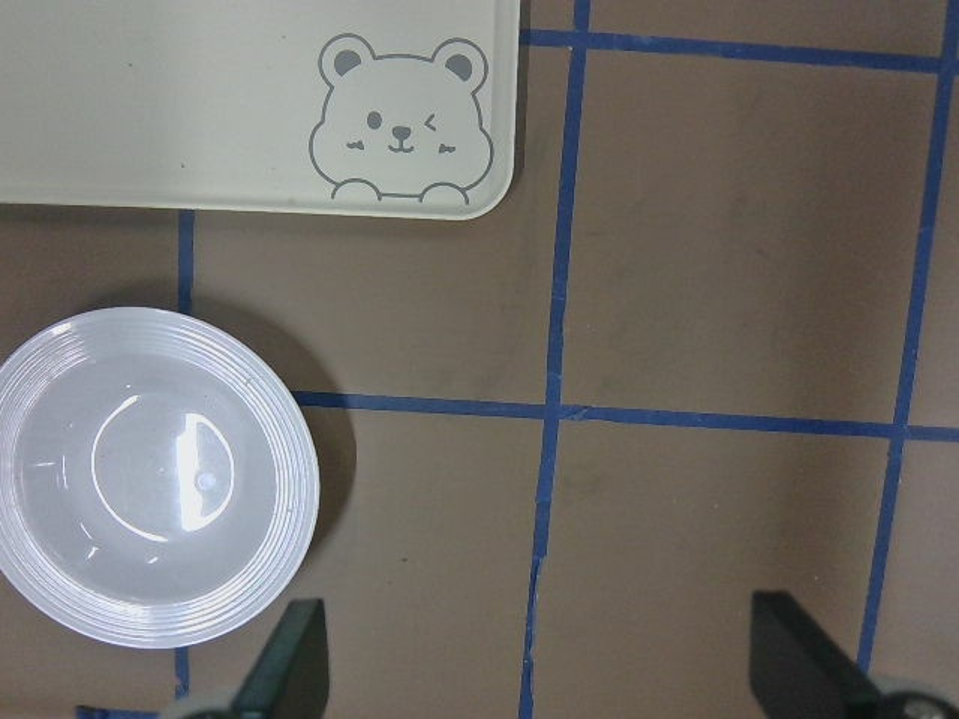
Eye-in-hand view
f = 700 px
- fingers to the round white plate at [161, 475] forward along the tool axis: 11.9 inches.
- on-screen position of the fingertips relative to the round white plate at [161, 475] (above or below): Below.
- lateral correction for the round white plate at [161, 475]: Left.
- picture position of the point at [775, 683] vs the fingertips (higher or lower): Lower.
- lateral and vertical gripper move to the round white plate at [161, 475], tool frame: Left 9.0 inches / down 2.1 inches.
